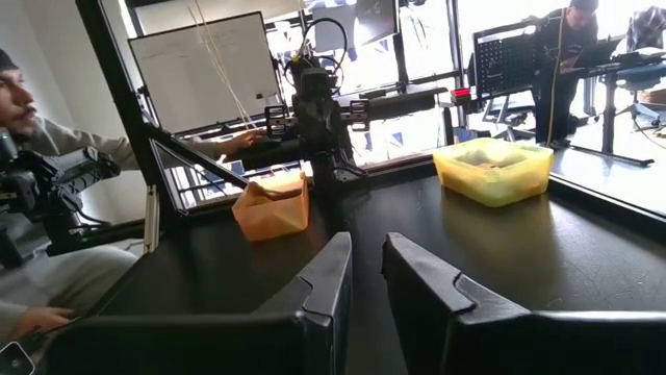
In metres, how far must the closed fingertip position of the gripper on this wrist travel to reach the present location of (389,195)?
0.588

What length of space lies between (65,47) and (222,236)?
123.52 inches

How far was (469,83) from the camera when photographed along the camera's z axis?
7.516 ft

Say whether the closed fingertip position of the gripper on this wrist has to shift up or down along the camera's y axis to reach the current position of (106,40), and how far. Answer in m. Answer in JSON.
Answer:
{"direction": "up", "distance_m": 0.302}

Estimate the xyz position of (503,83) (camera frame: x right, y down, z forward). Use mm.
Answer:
(1086, -689, 2244)

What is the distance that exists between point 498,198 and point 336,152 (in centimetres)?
36.0

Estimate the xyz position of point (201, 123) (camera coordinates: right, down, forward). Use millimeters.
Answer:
(-1309, -603, 3183)

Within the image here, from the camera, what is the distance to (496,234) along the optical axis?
1.527ft

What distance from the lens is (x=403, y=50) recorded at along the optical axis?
146.5 cm

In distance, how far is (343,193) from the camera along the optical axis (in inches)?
29.99

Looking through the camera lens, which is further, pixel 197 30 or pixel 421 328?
pixel 197 30

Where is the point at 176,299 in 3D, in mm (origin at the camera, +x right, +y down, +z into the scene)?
(-230, 157, 472)

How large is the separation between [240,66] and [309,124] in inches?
109.18

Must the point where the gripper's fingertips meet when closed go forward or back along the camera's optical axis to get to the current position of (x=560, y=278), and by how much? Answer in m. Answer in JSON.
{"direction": "forward", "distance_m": 0.248}

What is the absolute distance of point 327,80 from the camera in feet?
1.921

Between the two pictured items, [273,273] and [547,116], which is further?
[547,116]

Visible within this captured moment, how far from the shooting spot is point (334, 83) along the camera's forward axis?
1.962 feet

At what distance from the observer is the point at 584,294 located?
1.082 ft

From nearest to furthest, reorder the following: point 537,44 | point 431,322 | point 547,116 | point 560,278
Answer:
point 431,322, point 560,278, point 537,44, point 547,116

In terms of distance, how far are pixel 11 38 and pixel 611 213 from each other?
3.608m

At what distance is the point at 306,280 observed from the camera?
2.83 inches

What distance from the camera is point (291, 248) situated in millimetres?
552

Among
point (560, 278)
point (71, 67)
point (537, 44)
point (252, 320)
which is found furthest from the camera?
point (71, 67)

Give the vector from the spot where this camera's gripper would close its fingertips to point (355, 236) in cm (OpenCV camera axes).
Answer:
(1.4, 6.1, 43.8)

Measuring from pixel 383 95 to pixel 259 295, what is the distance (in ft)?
2.860

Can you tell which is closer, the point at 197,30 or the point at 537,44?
the point at 537,44

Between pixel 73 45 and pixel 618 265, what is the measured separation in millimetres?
3640
